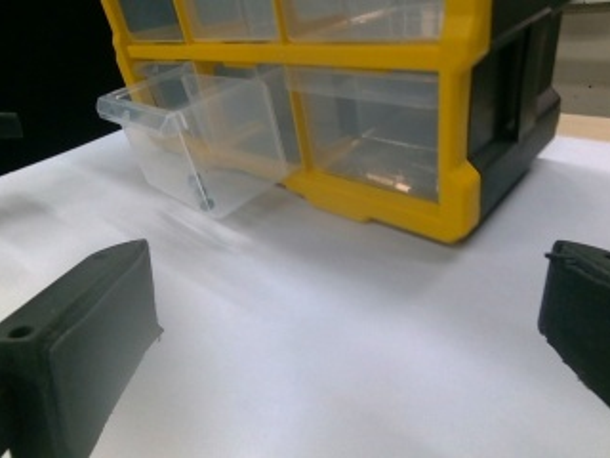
Looking at this photo, is the organizer at pixel (458, 123) or the spot at pixel (372, 104) farther from where the picture was taken? -> The spot at pixel (372, 104).
what is distance between the organizer at pixel (458, 123) and the spot at pixel (347, 437)
A rough figure will do. Don't use digits. -> Sixteen centimetres.
What depth would a depth sensor at the camera report for the spot at pixel (347, 437)? A rough figure will do. Don't use digits. -> Seventeen centimetres.
The spot at pixel (424, 258) or the spot at pixel (10, 182), which one's closer? -> The spot at pixel (424, 258).
